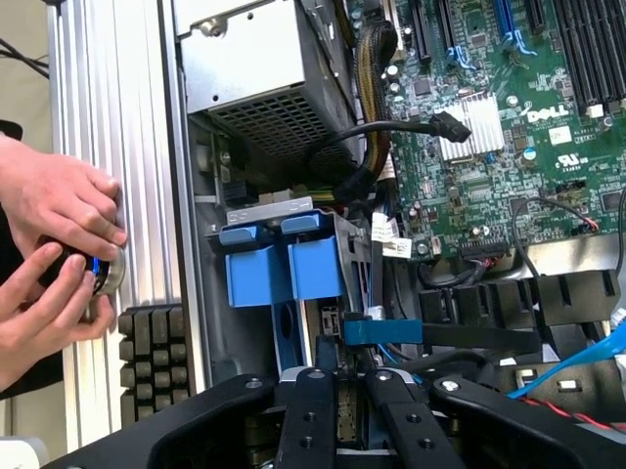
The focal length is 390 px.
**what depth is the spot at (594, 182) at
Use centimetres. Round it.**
Estimated at 26 centimetres.

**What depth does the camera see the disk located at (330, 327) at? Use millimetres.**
The depth is 176 millimetres.

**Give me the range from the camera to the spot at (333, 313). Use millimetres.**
176 millimetres.

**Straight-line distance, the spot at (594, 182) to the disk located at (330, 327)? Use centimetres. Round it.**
About 22 centimetres.

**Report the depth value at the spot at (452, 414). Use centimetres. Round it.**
Approximately 10 centimetres.

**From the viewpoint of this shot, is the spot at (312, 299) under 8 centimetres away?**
no

